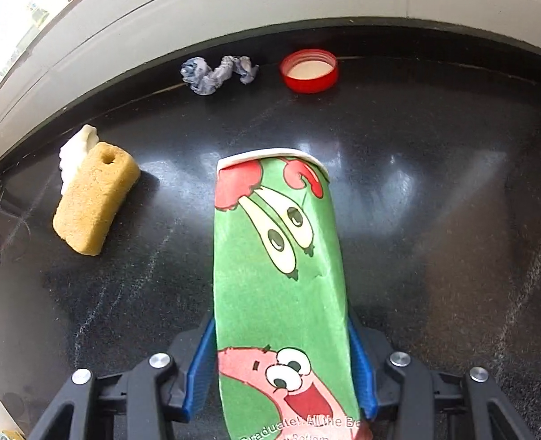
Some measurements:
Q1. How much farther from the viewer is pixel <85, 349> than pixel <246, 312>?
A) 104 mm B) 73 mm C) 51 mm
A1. A

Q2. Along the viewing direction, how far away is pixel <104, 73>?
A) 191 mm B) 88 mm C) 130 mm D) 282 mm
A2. D

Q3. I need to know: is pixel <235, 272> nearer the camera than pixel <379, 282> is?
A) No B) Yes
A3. B

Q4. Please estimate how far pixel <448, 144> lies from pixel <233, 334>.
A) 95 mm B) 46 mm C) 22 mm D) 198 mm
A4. D

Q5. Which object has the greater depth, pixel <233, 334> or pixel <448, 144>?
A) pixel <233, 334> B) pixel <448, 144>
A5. B

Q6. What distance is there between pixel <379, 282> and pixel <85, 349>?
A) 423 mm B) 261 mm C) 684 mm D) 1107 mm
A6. B

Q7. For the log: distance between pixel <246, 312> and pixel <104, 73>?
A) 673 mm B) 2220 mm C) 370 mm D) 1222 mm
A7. C

